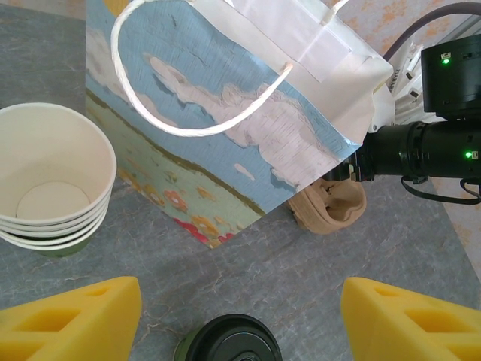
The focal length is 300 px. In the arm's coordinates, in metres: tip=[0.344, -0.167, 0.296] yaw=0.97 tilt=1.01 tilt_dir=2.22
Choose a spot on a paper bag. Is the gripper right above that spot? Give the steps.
Paper bag: at (226, 128)
Where the gripper would land: (127, 322)
Gap right in the picture ≈ 0.002 m
Gap up in the picture ≈ 0.078 m
Picture right, in the arm's axes = (cos(yaw), sin(yaw)) = (cos(0.97), sin(0.97)) = (0.565, 0.825)
Picture up, in the arm's axes = (-sin(yaw), cos(yaw)) = (-0.825, 0.565)
Move = gap right × picture right + gap up × picture up = 0.002 × (0.565, 0.825) + 0.078 × (-0.825, 0.565) = (-0.063, 0.046) m
Target = tip + move = (0.344, -0.167) + (-0.063, 0.046) = (0.281, -0.121) m
Length of the move = √((-0.063)² + 0.046²) = 0.078 m
Lined up (within 0.02 m)? 0.078 ≥ 0.02, so no
